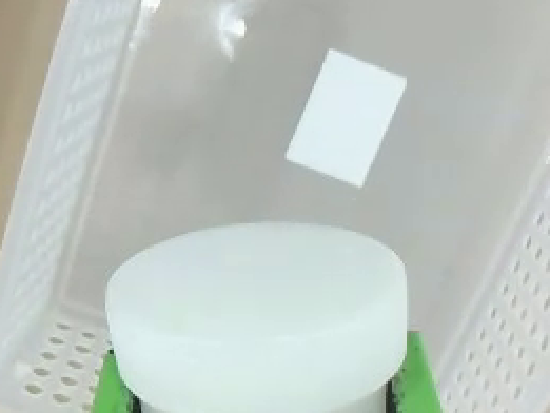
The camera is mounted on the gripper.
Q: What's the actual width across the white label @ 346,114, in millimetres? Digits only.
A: 36
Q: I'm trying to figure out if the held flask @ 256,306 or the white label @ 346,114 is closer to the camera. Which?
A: held flask
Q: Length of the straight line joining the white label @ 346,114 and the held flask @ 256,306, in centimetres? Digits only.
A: 20.2
